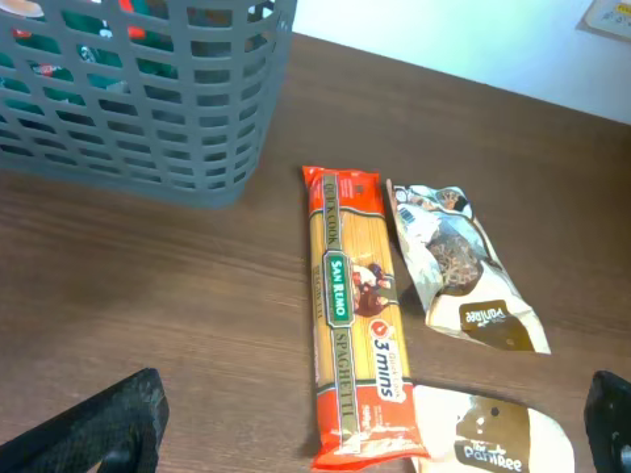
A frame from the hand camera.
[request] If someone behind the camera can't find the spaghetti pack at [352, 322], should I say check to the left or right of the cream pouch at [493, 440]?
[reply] left
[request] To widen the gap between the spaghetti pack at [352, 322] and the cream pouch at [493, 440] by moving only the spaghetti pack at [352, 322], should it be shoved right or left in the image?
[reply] left
